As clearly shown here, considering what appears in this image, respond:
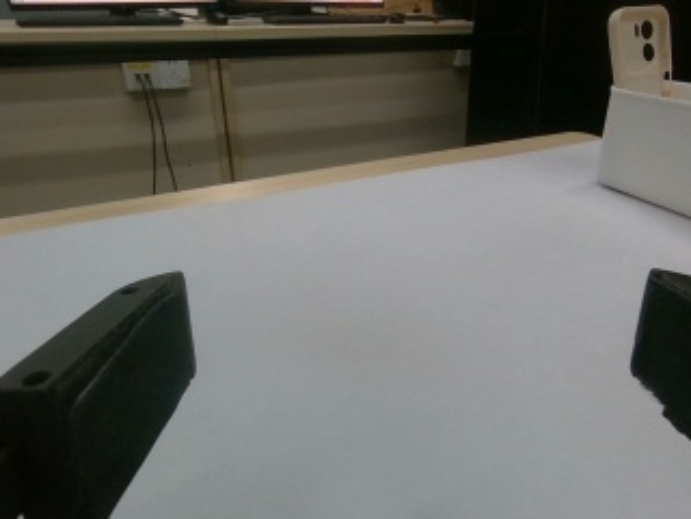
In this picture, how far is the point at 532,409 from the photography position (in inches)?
8.40

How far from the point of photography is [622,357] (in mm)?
244

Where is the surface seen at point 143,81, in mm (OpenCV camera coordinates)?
(-540, -478, 1269)

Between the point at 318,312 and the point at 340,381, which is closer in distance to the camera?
the point at 340,381

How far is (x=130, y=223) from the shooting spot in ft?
1.239

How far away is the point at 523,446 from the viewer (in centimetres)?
19.5

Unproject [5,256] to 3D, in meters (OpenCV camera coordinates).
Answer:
(-0.236, -0.002, 0.332)

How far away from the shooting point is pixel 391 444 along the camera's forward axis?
0.198 m

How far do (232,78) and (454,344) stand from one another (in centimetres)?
135.6

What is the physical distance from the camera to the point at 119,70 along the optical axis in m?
1.254

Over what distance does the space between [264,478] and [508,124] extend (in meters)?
1.500

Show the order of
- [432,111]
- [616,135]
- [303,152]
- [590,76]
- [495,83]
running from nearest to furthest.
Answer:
[616,135]
[590,76]
[495,83]
[303,152]
[432,111]

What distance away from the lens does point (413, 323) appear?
0.888 ft

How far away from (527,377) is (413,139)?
1684 mm

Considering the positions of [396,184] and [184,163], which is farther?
[184,163]

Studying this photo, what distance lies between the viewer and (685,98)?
439 mm

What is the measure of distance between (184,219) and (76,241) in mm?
78
